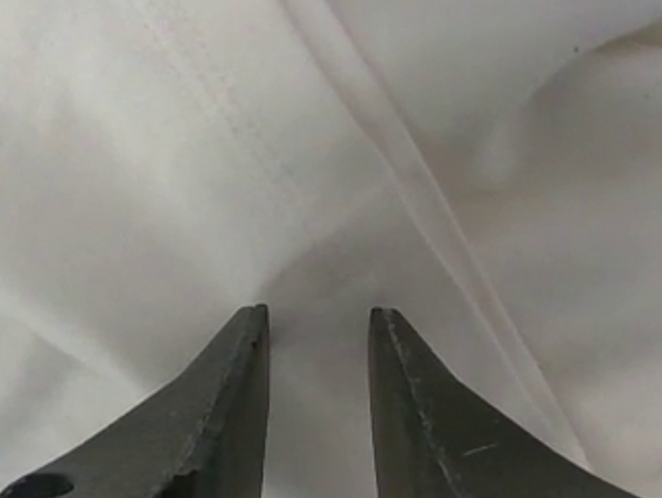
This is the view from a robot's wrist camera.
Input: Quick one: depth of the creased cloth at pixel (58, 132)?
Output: 16.8 cm.
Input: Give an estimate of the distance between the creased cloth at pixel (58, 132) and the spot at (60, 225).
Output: 1.9 cm.
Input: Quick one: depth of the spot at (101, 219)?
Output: 16.8 cm.
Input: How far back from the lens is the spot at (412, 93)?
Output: 16.8 cm.
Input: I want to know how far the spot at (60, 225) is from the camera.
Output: 16.7 cm.
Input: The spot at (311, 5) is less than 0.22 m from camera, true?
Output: Yes.
